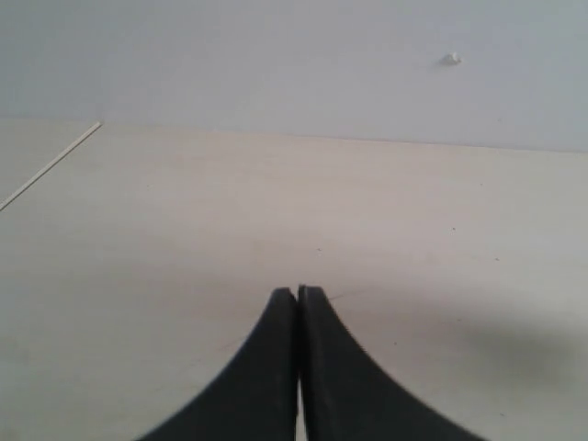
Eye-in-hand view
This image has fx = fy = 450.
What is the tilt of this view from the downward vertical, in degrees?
56

